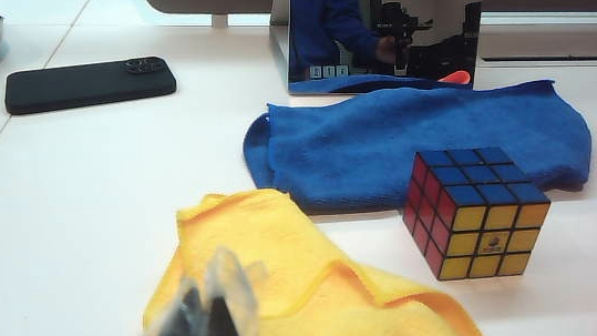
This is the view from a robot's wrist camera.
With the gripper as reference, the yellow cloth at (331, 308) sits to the right.
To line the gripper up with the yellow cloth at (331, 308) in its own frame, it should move 5 centimeters right and 13 centimeters down.
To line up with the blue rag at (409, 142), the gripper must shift right.
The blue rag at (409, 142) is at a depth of 43 centimeters.
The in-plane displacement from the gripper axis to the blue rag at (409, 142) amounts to 14 centimeters right and 16 centimeters down.
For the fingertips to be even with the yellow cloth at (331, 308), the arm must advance 11 centimeters.
